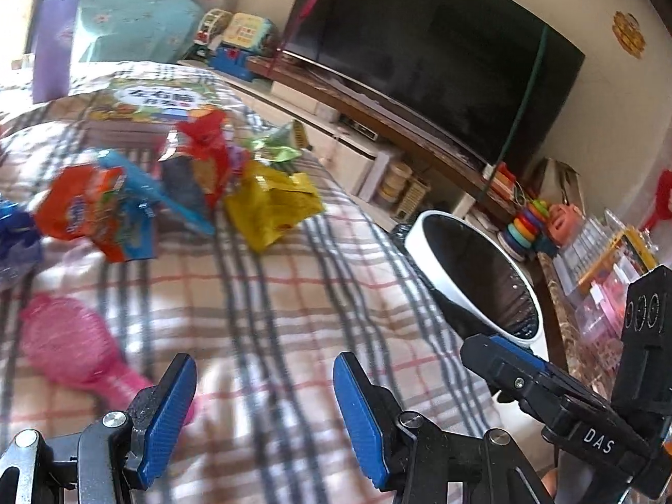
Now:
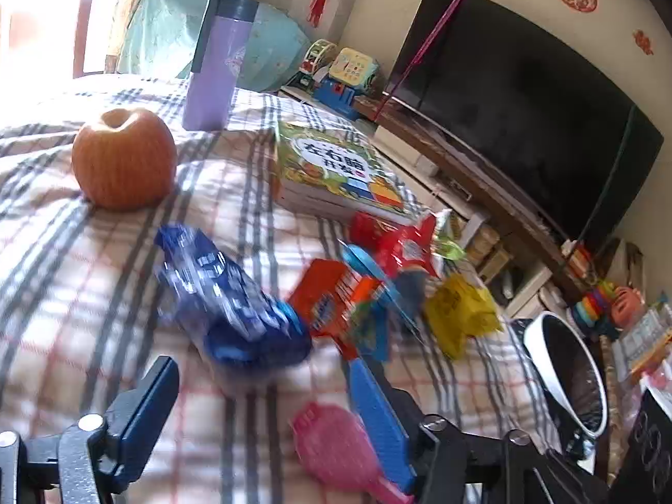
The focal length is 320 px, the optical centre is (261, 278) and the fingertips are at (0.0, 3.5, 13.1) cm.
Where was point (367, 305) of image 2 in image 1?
[111, 197]
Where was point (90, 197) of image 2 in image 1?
out of view
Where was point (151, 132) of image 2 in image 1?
out of view
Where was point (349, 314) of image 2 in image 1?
[97, 211]
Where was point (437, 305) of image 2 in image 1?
[241, 200]
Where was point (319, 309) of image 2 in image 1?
[73, 214]
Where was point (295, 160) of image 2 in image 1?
[110, 104]
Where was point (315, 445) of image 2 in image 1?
[34, 334]
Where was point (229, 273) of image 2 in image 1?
out of view
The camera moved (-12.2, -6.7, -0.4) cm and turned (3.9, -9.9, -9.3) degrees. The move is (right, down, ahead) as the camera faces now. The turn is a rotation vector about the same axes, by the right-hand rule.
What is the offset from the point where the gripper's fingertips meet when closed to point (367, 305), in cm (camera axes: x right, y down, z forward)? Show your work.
Match in image 1: (111, 197)
Lens distortion: too large to triangulate
Depth ≈ 19.9 cm
Right of the camera ≈ 6.9 cm
Down from the camera ≈ 1.8 cm
Offset = (right, down, depth) − fingertips = (6.9, 1.8, 19.9) − (0.0, 3.5, 13.1) = (6.9, -1.7, 6.8) cm
Would closing now pinch that exact spot? no
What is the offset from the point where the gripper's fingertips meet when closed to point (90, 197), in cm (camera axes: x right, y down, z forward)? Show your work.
Match in image 1: out of view, so can't triangulate
Depth ≈ 23.1 cm
Right of the camera ≈ -14.2 cm
Down from the camera ≈ -6.7 cm
Offset = (right, down, depth) − fingertips = (-14.2, -6.7, 23.1) − (0.0, 3.5, 13.1) = (-14.2, -10.2, 10.0) cm
Would closing now pinch that exact spot? no
